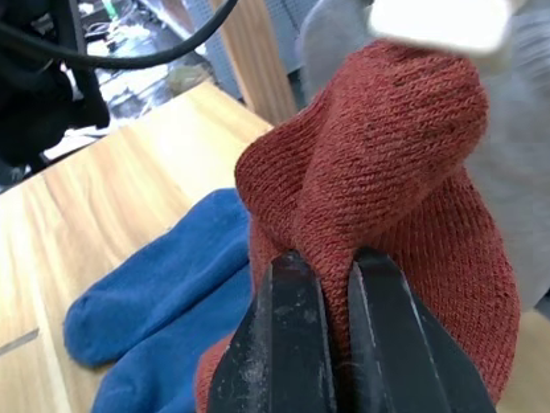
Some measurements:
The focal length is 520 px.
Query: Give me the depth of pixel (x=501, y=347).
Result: About 4.0 in.
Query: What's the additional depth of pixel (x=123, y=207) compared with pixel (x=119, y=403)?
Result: About 7.0 in.
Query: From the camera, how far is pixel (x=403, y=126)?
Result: About 3.2 in.
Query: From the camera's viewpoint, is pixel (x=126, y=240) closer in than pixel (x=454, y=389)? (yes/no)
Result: No.
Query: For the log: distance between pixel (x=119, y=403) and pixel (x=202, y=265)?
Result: About 4.3 in.
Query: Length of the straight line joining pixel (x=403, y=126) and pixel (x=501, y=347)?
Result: About 2.0 in.
